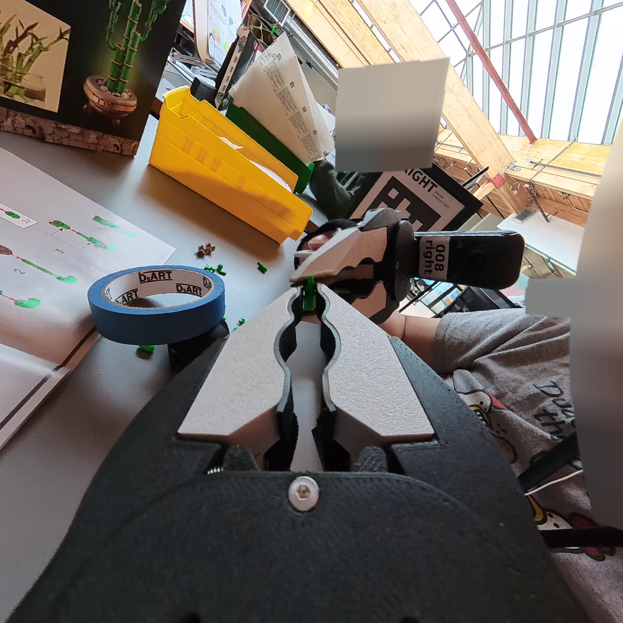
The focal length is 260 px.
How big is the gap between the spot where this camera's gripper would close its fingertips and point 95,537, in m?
0.125

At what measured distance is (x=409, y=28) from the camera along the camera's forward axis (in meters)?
4.472

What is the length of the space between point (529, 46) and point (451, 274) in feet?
24.895

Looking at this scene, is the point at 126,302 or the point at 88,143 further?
the point at 88,143

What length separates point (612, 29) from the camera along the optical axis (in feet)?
12.174

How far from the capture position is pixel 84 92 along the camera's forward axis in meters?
0.300

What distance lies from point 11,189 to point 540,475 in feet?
1.875

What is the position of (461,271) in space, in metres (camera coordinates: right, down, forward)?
(0.128, -0.034, 0.224)

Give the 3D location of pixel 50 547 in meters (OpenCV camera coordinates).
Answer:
(-0.123, 0.111, 0.123)

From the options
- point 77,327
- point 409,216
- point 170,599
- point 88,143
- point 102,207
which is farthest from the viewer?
point 409,216

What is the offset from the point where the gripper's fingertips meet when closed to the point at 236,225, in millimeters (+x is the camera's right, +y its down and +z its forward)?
(-139, -146, 336)

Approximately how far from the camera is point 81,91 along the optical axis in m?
0.297

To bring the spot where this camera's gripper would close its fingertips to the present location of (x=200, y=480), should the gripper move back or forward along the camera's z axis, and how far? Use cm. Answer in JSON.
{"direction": "back", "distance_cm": 10.1}

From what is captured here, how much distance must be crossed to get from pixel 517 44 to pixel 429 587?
25.953ft

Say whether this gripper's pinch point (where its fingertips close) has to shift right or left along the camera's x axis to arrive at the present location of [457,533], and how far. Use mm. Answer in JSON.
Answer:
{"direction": "right", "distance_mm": 26}

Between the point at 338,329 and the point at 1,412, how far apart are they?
184mm

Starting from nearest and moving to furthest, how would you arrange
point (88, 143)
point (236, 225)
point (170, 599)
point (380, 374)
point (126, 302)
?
point (170, 599) → point (380, 374) → point (126, 302) → point (88, 143) → point (236, 225)

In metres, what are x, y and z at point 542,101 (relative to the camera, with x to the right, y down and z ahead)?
(4.400, -4.010, 4.989)

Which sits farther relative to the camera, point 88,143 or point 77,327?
point 88,143

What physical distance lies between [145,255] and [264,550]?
0.318 meters

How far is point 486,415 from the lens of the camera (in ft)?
1.065

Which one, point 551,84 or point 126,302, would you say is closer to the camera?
point 126,302

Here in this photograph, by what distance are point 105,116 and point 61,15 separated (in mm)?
98

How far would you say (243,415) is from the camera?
69 mm

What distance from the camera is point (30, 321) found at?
0.174 metres

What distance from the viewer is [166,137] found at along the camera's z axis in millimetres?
401

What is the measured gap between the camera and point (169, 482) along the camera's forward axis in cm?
5.5
